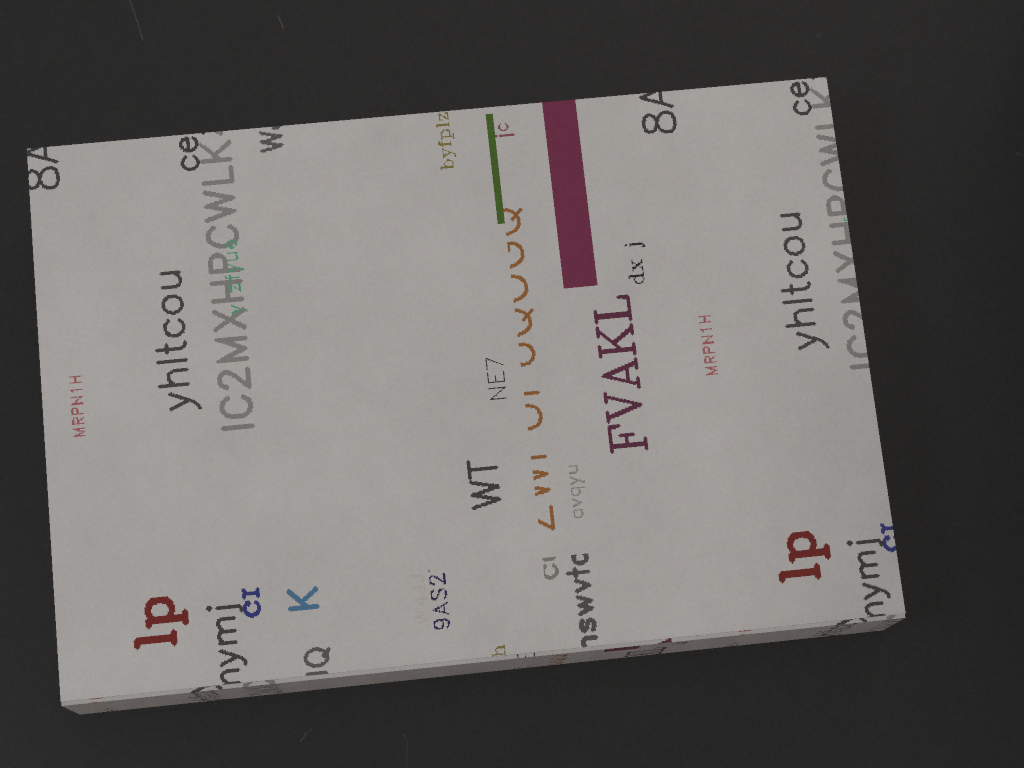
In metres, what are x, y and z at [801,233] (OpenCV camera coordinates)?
(0.076, -0.039, 0.567)

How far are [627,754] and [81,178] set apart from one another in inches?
8.12

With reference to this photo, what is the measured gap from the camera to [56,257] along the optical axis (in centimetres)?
55.8

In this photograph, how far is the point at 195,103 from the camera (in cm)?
59.9

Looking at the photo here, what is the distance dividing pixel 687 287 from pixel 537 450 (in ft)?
0.191

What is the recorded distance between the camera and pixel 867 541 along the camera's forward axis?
549mm

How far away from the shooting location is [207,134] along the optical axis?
1.860ft

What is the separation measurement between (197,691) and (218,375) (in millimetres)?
80

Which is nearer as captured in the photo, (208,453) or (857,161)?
(208,453)

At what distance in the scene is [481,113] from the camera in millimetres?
571

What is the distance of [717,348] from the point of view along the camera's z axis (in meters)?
0.559

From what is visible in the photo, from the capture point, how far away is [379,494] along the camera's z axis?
0.547 meters

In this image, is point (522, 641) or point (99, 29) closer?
point (522, 641)

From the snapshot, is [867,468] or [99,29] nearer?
[867,468]

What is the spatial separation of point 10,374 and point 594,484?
0.161 metres

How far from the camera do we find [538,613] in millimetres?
542

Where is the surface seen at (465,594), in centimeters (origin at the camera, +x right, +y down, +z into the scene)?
(-1.2, 5.3, 54.2)
